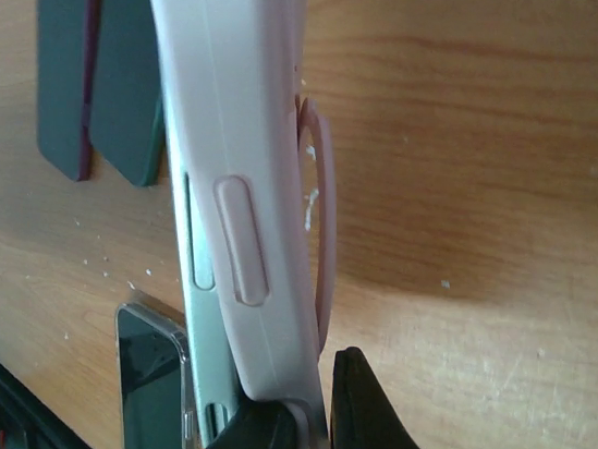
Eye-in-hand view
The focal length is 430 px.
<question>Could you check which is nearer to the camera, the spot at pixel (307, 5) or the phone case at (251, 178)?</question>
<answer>The nearer one is the phone case at (251, 178).</answer>
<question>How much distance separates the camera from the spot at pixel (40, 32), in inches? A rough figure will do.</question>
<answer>About 12 in.</answer>
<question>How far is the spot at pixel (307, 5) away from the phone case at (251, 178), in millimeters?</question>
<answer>Close to 146 mm.</answer>
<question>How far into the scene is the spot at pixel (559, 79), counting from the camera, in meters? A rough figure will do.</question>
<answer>Somewhere near 0.12 m.</answer>
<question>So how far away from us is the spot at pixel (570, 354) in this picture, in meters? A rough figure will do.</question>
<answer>I'd estimate 0.13 m.</answer>
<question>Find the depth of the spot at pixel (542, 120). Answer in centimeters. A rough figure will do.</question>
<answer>I'd estimate 12 cm.</answer>
